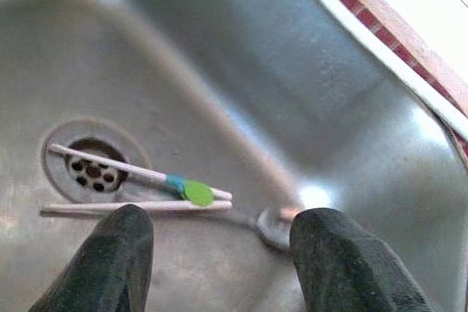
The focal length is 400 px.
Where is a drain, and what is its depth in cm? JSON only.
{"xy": [87, 181], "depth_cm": 29.5}
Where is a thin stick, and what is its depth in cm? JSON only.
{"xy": [145, 173], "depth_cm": 31.3}
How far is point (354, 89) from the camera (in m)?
0.308
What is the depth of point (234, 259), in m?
0.318
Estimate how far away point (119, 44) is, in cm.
37.3
